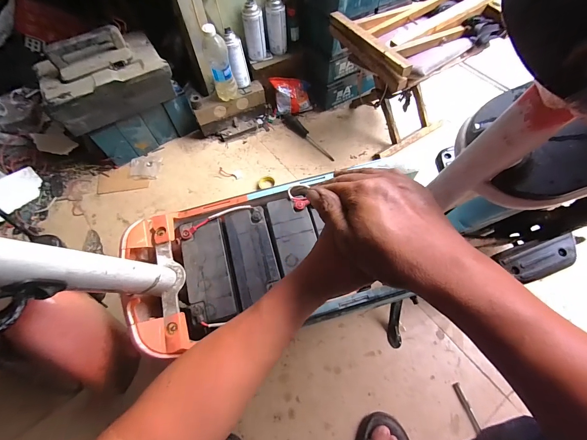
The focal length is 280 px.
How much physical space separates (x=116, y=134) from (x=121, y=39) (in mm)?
264

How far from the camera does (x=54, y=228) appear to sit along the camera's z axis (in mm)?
849

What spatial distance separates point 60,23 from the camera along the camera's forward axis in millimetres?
903

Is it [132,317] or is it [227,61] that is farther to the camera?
[227,61]

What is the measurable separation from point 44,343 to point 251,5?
3.064 feet

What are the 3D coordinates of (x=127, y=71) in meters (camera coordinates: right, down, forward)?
(-0.455, -0.406, 0.774)

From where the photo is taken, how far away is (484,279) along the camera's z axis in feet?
0.65

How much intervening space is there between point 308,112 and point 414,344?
2.776 ft

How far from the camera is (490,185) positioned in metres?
0.35

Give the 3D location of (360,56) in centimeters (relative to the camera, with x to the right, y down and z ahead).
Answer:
(17.5, -43.1, 74.6)

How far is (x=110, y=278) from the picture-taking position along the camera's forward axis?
1.066ft

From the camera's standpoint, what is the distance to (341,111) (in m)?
1.06

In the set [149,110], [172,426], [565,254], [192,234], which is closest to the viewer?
[172,426]

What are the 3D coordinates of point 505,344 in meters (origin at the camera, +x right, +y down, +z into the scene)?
(0.140, 0.082, 0.187)

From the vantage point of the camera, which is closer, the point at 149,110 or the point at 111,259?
the point at 111,259

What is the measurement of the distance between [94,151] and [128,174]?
145mm

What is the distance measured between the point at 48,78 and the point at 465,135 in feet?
3.29

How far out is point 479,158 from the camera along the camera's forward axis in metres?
0.33

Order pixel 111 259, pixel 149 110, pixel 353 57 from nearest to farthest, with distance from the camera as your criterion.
1. pixel 111 259
2. pixel 353 57
3. pixel 149 110

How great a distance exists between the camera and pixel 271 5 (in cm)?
86.2

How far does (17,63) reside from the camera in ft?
3.25

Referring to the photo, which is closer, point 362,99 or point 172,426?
point 172,426

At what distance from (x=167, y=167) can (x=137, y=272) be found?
669 mm
